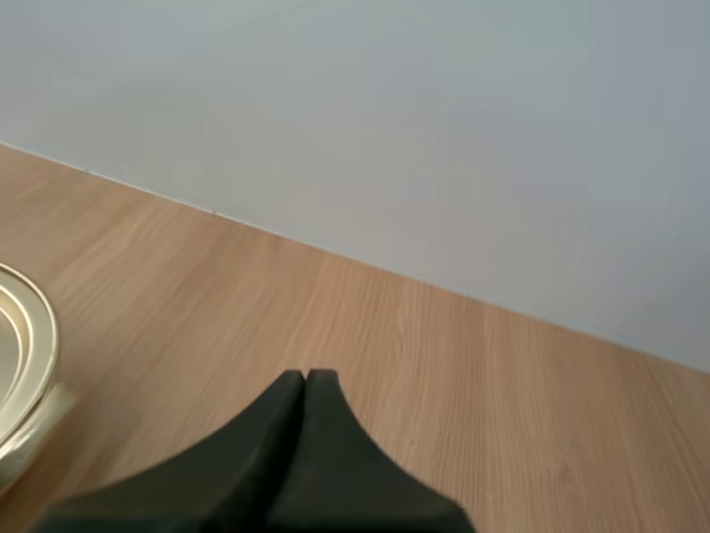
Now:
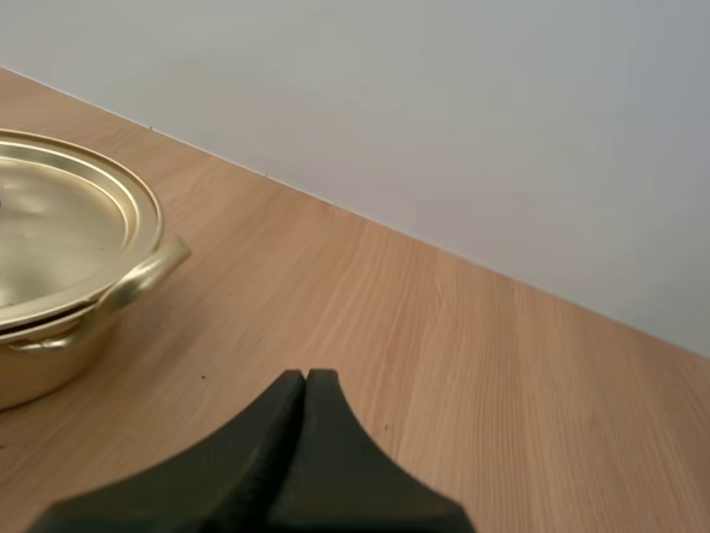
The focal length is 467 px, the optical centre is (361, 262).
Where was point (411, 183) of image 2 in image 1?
[367, 213]
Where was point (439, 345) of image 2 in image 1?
[398, 404]
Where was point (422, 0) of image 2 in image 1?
[352, 23]
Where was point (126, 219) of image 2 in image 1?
[20, 342]
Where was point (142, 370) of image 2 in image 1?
[61, 497]
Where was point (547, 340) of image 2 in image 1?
[518, 376]
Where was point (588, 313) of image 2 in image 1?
[565, 333]
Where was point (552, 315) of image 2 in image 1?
[525, 342]
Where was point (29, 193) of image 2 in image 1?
out of view
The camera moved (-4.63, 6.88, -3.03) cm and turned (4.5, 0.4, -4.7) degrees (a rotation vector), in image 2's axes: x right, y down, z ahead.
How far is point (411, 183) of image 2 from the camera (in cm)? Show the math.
Same point in image 1: (367, 213)
Lens distortion: small
With the camera's turn undone = (367, 213) rotated by (-4.5, -0.4, 4.7) degrees = (366, 250)
Disparity in y = 250 - 183 = 67 px
Pixels from centre = 250 - 262 = -12 px
Depth = (focal length · move down - pixels from centre · move ahead) / disparity = (467 · 6.88 - (-12) · (-3.03)) / 67 = (3212.96 - 36.36) / 67 = 3176.6 / 67 = 47.4 cm
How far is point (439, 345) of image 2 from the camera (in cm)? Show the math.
Same point in image 1: (398, 404)
Lens distortion: small
With the camera's turn undone = (398, 404) rotated by (-4.5, -0.4, 4.7) degrees = (382, 448)
Disparity in y = 448 - 345 = 103 px
Pixels from centre = 448 - 262 = 186 px
Depth = (focal length · move down - pixels from centre · move ahead) / disparity = (467 · 6.88 - 186 · (-3.03)) / 103 = (3212.96 - (-563.58)) / 103 = 3776.54 / 103 = 36.7 cm
